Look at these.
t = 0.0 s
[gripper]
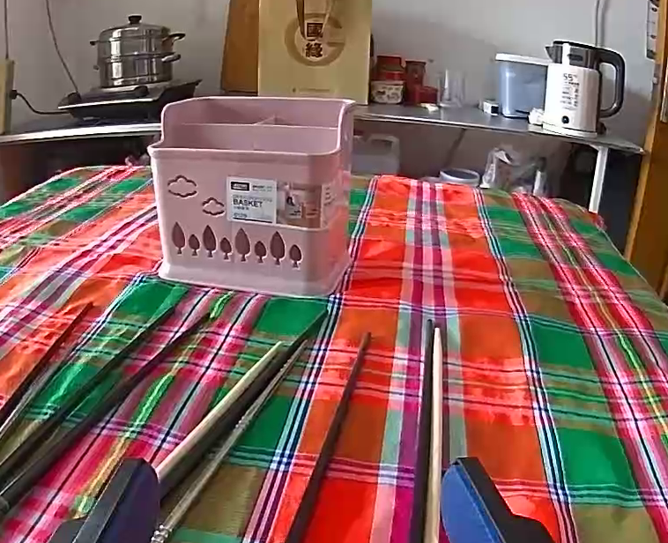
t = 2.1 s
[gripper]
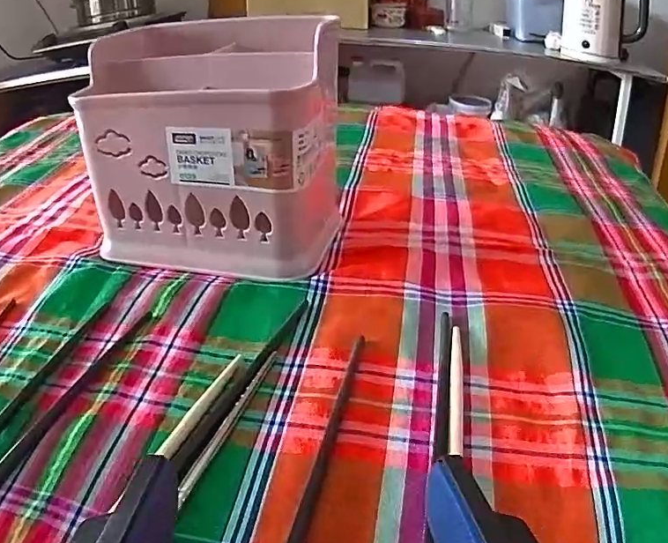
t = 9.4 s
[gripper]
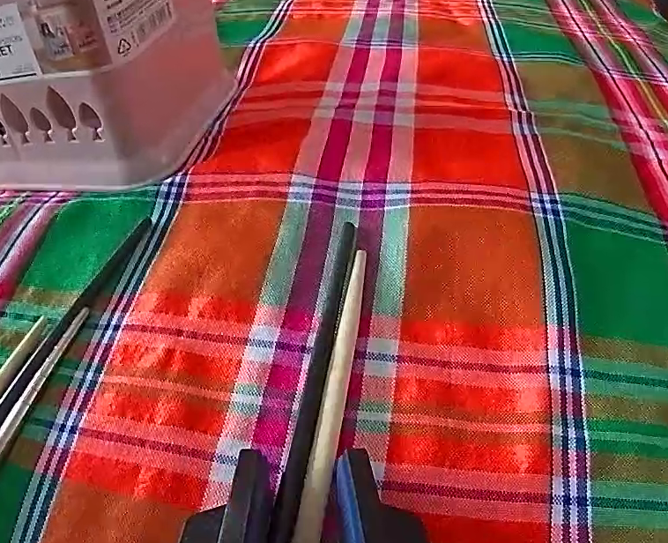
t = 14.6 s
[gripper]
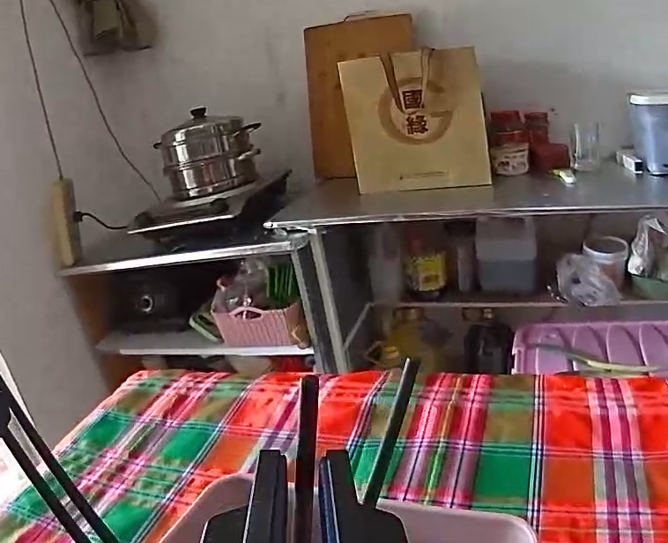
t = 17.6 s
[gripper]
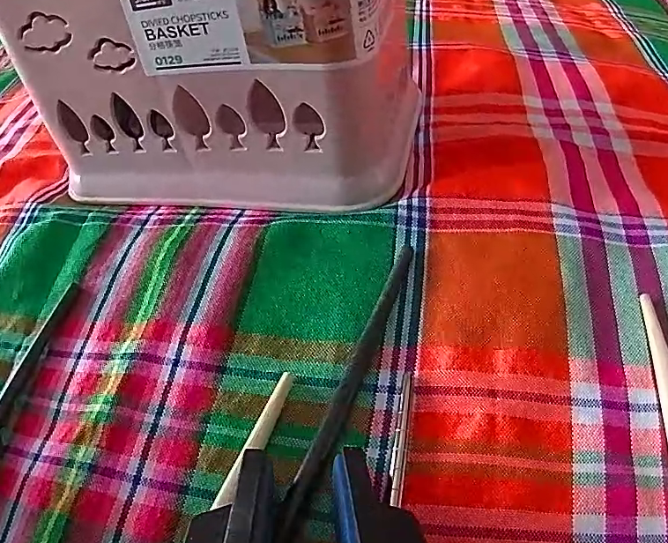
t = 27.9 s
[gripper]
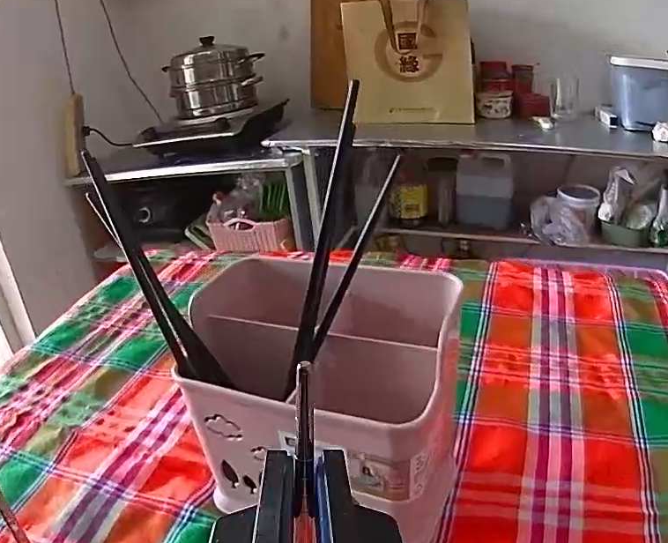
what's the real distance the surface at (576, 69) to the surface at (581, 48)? 65 mm
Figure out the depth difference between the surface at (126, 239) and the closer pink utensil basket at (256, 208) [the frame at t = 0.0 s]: 108 mm
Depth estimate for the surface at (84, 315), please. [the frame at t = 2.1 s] 281 mm
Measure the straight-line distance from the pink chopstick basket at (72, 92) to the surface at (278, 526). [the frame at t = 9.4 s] 170 mm
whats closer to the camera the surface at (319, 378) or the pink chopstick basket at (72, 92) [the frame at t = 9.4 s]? the surface at (319, 378)
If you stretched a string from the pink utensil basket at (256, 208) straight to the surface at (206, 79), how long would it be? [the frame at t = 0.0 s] 1529 mm
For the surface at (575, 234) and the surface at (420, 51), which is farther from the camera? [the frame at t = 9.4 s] the surface at (420, 51)
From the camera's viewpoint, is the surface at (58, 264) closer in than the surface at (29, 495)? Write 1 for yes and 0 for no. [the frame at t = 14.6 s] 0
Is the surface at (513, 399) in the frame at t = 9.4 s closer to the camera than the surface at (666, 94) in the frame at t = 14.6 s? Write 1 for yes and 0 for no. 1
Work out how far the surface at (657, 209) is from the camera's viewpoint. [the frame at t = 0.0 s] 1292 mm
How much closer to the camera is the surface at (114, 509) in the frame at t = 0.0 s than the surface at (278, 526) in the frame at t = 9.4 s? 29 mm
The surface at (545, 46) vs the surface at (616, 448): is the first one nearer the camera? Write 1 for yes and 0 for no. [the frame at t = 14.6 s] 0
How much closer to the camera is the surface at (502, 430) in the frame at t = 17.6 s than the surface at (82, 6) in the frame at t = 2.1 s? 1145 mm
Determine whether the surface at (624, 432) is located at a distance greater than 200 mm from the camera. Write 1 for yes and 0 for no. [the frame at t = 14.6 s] 1
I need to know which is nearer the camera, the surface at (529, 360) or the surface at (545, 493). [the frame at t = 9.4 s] the surface at (545, 493)
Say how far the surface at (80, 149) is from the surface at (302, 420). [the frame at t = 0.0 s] 1556 mm
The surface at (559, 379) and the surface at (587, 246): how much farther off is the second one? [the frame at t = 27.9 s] 971 mm
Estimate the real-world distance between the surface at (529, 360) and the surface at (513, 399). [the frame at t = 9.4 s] 13 mm
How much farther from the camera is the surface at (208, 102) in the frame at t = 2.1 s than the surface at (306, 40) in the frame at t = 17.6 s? 116 mm
